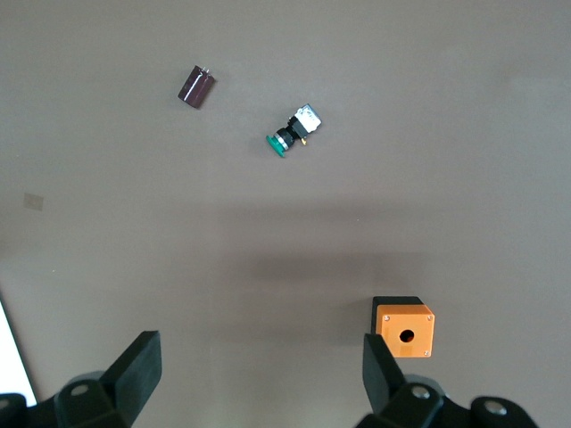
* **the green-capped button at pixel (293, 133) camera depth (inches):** 19.5
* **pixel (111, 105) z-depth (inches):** 20.0
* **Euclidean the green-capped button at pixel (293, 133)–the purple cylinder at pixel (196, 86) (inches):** 5.9
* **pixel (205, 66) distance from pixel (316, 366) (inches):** 20.2
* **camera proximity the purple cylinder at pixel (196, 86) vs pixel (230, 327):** purple cylinder at pixel (196, 86)
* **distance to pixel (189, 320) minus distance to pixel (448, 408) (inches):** 18.7
